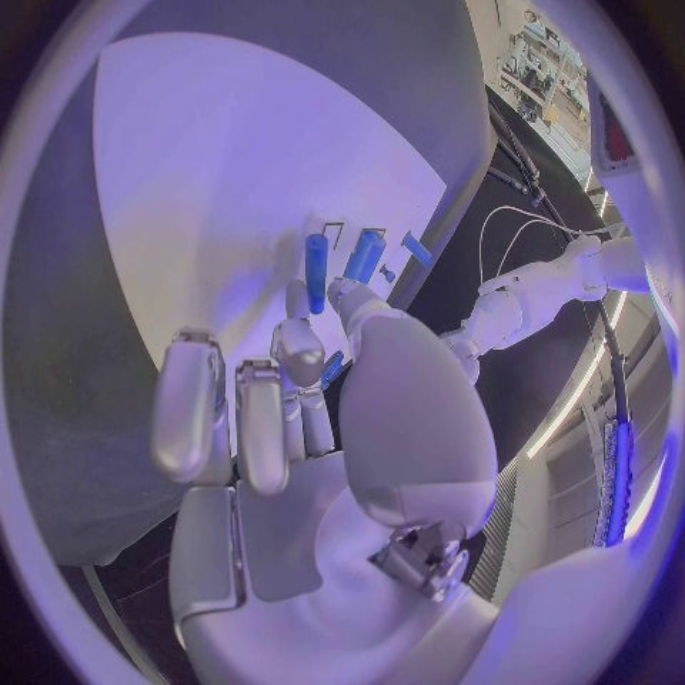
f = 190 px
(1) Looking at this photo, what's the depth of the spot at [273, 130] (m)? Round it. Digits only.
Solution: 0.06
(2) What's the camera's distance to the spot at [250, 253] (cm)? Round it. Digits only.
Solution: 10
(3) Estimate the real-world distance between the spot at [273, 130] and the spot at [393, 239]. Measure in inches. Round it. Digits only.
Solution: 7
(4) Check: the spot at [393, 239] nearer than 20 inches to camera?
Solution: yes
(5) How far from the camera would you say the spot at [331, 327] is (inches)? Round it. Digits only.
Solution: 10
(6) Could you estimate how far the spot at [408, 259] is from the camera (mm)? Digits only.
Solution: 319
